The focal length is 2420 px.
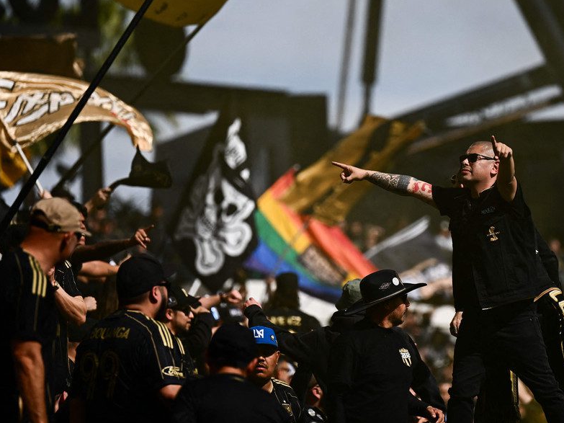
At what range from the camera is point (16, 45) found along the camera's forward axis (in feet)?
80.9

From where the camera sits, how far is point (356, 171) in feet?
49.2

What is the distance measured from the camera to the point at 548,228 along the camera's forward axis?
67335 mm

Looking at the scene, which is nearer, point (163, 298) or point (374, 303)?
point (163, 298)

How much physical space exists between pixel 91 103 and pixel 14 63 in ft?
14.5

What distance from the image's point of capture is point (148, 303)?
39.5ft

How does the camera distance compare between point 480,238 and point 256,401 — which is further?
point 480,238

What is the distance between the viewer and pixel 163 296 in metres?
12.2

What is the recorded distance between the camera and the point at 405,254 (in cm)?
4406

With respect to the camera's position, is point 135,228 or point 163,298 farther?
point 135,228

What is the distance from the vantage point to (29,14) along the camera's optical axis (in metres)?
40.6

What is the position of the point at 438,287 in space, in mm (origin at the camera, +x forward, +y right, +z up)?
(35085, 2267, -1097)

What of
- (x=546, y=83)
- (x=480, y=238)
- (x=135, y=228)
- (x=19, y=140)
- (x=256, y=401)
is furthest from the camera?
(x=546, y=83)

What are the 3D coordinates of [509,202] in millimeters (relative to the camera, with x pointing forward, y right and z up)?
(14296, 1345, 51)

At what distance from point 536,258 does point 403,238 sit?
96.0ft

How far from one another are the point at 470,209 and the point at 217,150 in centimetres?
1274

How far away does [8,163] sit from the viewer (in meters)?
22.9

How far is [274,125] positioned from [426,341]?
129ft

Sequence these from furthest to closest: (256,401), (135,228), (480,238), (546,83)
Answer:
(546,83), (135,228), (480,238), (256,401)

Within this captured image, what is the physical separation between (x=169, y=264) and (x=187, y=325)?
1.80ft

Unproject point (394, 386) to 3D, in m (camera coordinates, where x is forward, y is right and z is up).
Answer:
(14.81, 0.69, -1.07)

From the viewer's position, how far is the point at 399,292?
1493 cm

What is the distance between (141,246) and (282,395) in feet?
4.35
